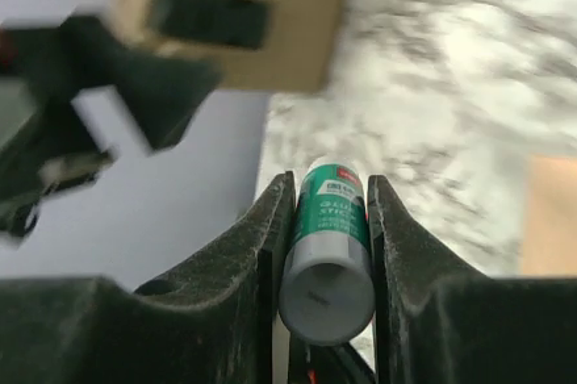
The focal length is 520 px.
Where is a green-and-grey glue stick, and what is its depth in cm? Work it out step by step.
Location: (326, 296)
Edges: (289, 251), (369, 251)
Size in the image = 369 - 289 = 80 px
Actual size ~ 1.4 cm
Distance from the camera = focal length * actual size / size in the image = 520 * 1.4 / 80 = 9.1 cm
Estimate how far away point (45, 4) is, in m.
0.635
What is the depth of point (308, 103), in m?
0.641
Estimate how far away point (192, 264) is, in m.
0.082
